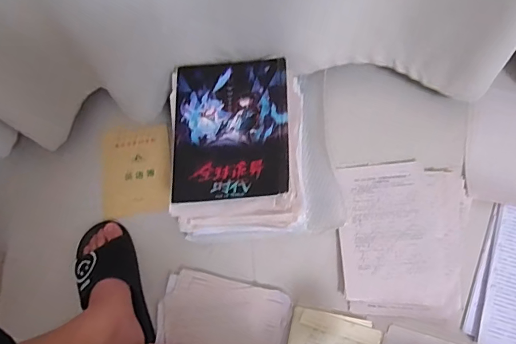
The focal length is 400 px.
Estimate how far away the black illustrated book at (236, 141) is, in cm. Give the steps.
Opposite edges: (229, 61), (229, 201)
Real size ~ 23.4 cm
Size in pixels = 201 - 61 = 140 px
Distance = focal length * real size / size in pixels = 400 * 23.4 / 140 = 66.9 cm
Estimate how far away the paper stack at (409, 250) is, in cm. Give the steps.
Opposite edges: (407, 161), (407, 318)
Real size ~ 29.2 cm
Size in pixels = 318 - 161 = 157 px
Distance = focal length * real size / size in pixels = 400 * 29.2 / 157 = 74.4 cm
